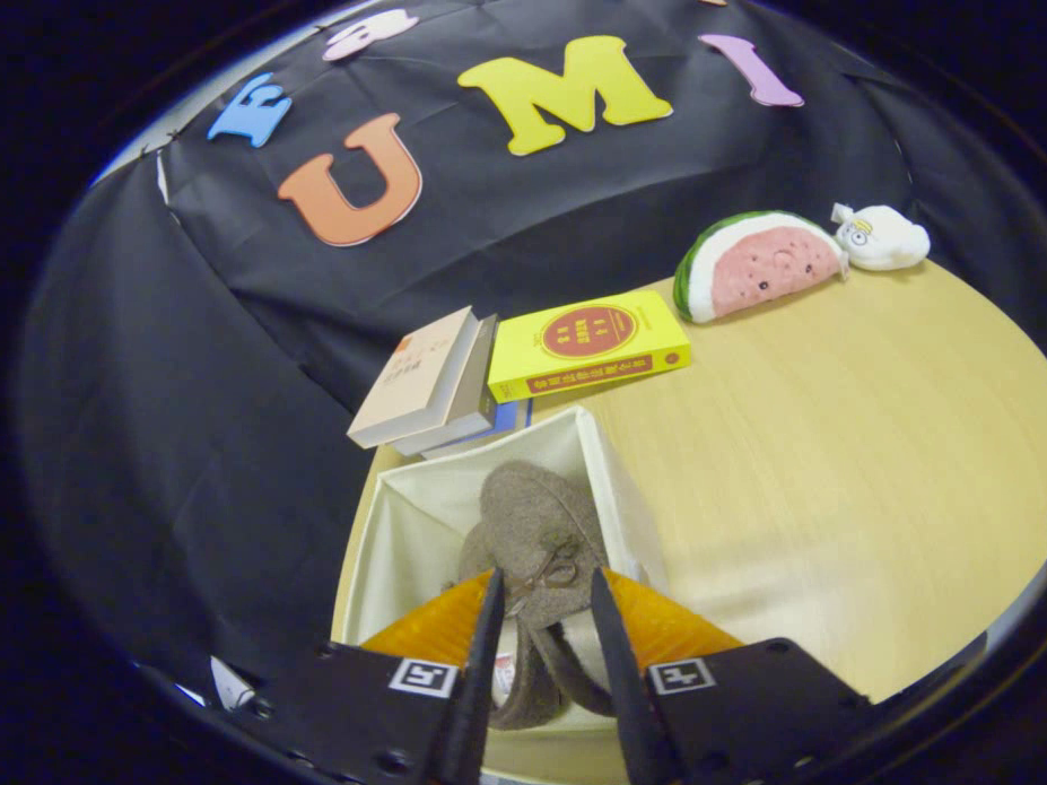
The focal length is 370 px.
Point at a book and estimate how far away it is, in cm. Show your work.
Location: (601, 340)
Endpoints: (490, 362), (680, 324)
Size in pixels = sqrt((680 - 490)^2 + (362 - 324)^2) = 194 px
Actual size: about 27.1 cm
Depth = focal length * actual size / size in pixels = 370 * 27.1 / 194 = 51.7 cm
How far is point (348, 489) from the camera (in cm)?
87.5
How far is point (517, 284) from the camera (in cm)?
75.5
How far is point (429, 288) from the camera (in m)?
0.74
